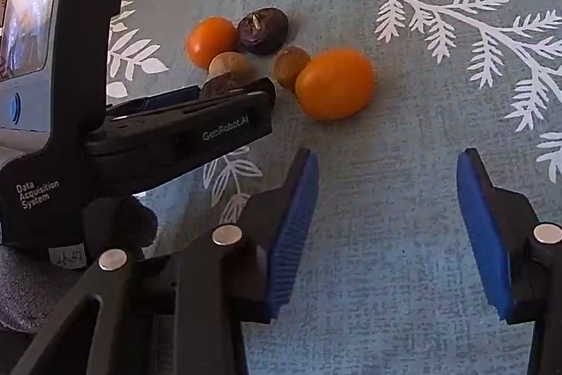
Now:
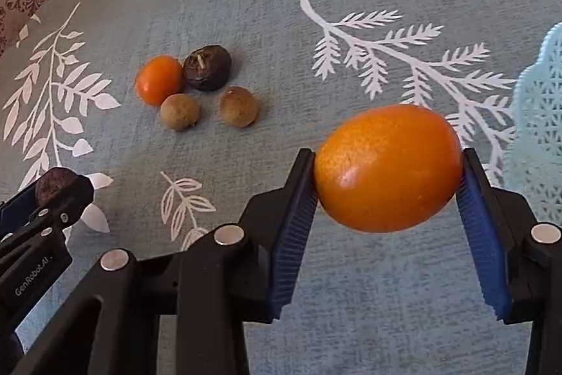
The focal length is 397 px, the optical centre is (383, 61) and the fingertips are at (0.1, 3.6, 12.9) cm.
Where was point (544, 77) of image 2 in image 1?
out of view
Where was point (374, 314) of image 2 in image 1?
[433, 295]
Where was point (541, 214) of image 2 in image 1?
out of view
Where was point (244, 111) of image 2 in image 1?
[300, 72]
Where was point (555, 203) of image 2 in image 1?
out of view
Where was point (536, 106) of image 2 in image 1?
out of view
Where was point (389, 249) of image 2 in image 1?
[453, 222]
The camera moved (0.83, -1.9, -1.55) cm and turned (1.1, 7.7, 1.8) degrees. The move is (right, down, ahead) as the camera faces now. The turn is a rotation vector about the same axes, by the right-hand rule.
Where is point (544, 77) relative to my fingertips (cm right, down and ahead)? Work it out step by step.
Same point in image 1: out of view, so can't triangulate
Estimated depth: about 18.4 cm
Right of the camera: about 8.0 cm
Down from the camera: about 0.8 cm
Offset = (right, down, depth) - fingertips = (8.0, 0.8, 18.4) - (0.1, 3.6, 12.9) = (7.9, -2.8, 5.5) cm
Between the fingers? no
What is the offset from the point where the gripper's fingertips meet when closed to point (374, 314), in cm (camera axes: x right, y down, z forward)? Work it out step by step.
Same point in image 1: (433, 295)
Lens distortion: too large to triangulate
Estimated depth: about 15.5 cm
Right of the camera: about -0.4 cm
Down from the camera: about 11.6 cm
Offset = (right, down, depth) - fingertips = (-0.4, 11.6, 15.5) - (0.1, 3.6, 12.9) = (-0.5, 8.0, 2.6) cm
Between the fingers? no
